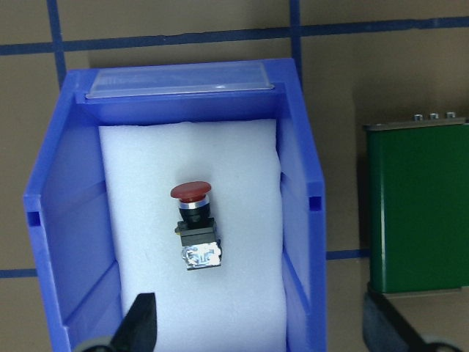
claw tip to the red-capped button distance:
16.7 centimetres
